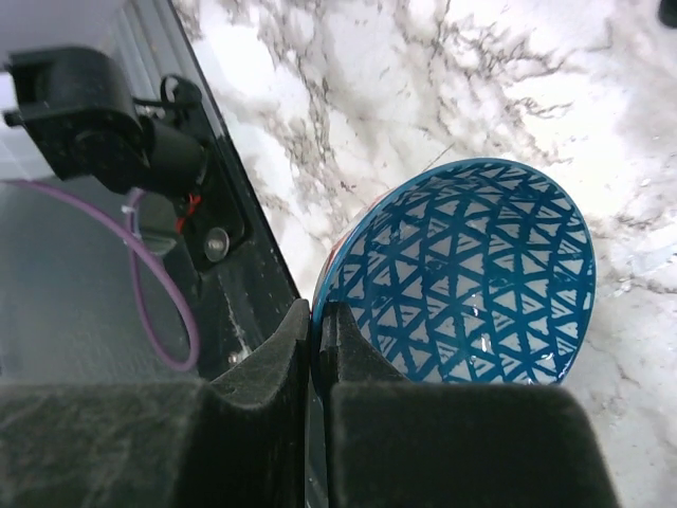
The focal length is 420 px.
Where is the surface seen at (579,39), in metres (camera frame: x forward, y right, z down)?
(0.237, 0.137, -0.124)

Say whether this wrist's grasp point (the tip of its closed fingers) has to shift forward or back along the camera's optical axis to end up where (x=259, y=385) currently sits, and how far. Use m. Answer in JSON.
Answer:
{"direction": "back", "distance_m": 0.074}

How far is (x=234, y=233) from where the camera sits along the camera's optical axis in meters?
0.361

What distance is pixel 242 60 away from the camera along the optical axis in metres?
0.390

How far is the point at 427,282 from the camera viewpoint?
0.599 ft

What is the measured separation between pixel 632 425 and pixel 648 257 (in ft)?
0.276

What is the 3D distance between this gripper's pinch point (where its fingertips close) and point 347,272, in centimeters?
1.8

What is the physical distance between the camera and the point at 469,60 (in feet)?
0.888

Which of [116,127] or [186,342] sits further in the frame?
[186,342]

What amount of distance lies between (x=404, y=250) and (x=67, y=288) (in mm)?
503

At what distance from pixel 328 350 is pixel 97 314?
466 millimetres

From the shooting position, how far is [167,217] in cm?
42.0

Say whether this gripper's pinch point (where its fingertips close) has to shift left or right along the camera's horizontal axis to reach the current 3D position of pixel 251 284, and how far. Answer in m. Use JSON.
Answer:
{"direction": "left", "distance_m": 0.068}

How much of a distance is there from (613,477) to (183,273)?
13.98 inches

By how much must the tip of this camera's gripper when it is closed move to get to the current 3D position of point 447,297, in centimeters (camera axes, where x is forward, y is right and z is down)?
(3.7, 5.5, 0.0)

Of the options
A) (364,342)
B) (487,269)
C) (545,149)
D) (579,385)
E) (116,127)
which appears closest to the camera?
(364,342)

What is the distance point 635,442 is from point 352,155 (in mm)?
241

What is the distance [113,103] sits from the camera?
28.6 centimetres

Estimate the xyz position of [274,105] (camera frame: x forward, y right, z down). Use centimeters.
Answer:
(36.0, -5.7, -13.1)

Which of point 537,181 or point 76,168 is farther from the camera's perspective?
point 76,168

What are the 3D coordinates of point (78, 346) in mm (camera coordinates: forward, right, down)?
(484, -307, 106)

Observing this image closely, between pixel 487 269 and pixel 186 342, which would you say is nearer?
pixel 487 269

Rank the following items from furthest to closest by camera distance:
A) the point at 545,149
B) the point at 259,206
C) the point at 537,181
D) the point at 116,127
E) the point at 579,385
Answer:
1. the point at 259,206
2. the point at 116,127
3. the point at 545,149
4. the point at 579,385
5. the point at 537,181

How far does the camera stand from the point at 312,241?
1.053ft

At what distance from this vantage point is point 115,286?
0.457 metres

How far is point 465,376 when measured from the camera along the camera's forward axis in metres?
0.184

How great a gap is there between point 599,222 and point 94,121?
1.051 feet
